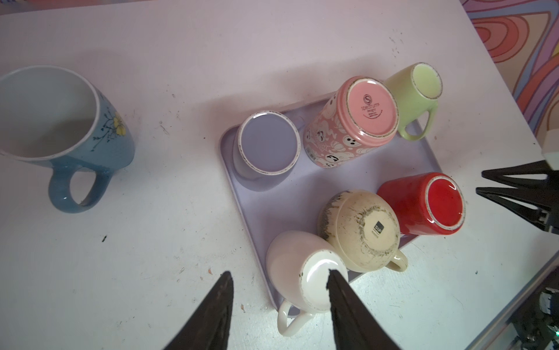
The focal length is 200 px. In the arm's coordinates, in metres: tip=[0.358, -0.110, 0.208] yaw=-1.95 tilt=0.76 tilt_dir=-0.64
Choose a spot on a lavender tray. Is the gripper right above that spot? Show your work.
Lavender tray: pixel (276, 210)
Going straight down, the gripper lands at: (247, 247)
Gap right in the image ≈ 0.043 m
Gap up in the image ≈ 0.048 m
Image right, in the arm's axes = (cos(yaw), sin(yaw)) = (cos(-1.95), sin(-1.95)) = (-0.370, -0.929)
Image up, in the arm's axes = (-sin(yaw), cos(yaw)) = (0.929, -0.370)
Move = gap right × image right + gap up × image up = 0.043 × (-0.370, -0.929) + 0.048 × (0.929, -0.370) = (0.029, -0.058) m
Target = tip + move = (0.358, -0.110) + (0.029, -0.058) = (0.387, -0.168) m
Length of the move = √(0.029² + (-0.058)²) = 0.065 m
Lined up (within 0.02 m)? 0.065 ≥ 0.02, so no
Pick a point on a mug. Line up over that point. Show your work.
Mug: pixel (59, 102)
Going straight down, the gripper lands at: (247, 247)
Gap right in the image ≈ -0.204 m
Gap up in the image ≈ 0.145 m
Image right, in the arm's axes = (cos(yaw), sin(yaw)) = (cos(-1.95), sin(-1.95)) = (-0.370, -0.929)
Image up, in the arm's axes = (-sin(yaw), cos(yaw)) = (0.929, -0.370)
Move = gap right × image right + gap up × image up = -0.204 × (-0.370, -0.929) + 0.145 × (0.929, -0.370) = (0.210, 0.136) m
Target = tip + move = (0.358, -0.110) + (0.210, 0.136) = (0.568, 0.026) m
Length of the move = √(0.210² + 0.136²) = 0.250 m
Lined up before moving (within 0.02 m)? 0.250 ≥ 0.02, so no
